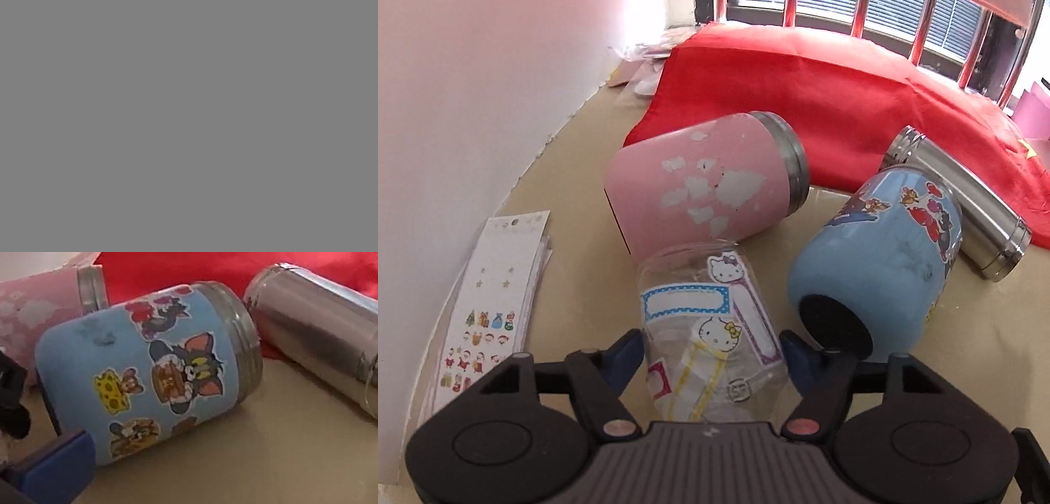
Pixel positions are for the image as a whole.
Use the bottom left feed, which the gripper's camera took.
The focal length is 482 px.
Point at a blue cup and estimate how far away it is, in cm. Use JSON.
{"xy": [148, 364], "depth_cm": 23.4}
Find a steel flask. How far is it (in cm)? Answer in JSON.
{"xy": [348, 344], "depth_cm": 27.1}
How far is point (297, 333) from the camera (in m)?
0.310
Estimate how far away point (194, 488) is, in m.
0.240
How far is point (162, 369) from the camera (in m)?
0.237
